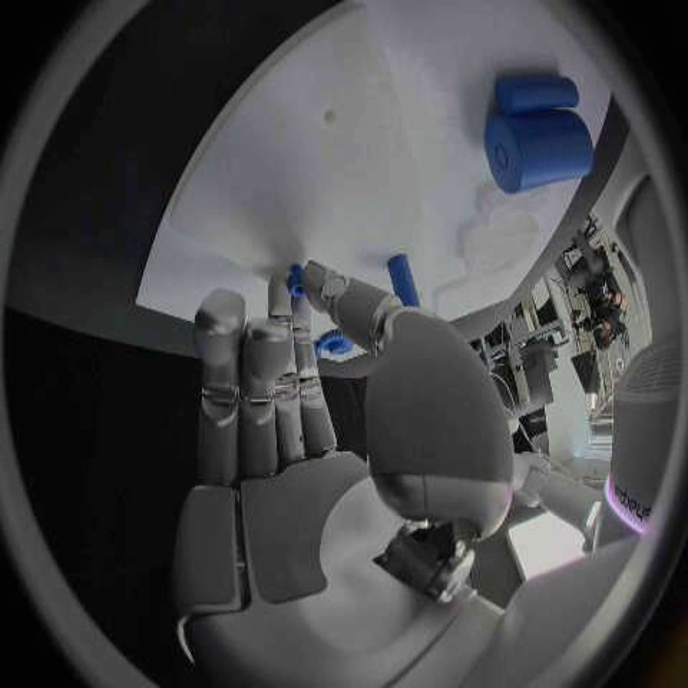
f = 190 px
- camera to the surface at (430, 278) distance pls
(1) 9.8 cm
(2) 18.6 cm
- 2
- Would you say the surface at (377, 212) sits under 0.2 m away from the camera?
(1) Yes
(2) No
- 1
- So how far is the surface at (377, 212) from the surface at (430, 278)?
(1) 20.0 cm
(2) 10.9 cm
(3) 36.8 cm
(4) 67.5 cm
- 2
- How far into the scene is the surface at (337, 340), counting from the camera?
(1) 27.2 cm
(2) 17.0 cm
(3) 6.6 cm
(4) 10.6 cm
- 1
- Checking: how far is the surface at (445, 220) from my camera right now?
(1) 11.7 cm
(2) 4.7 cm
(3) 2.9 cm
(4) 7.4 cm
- 1
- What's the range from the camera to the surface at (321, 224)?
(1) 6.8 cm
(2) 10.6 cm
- 2
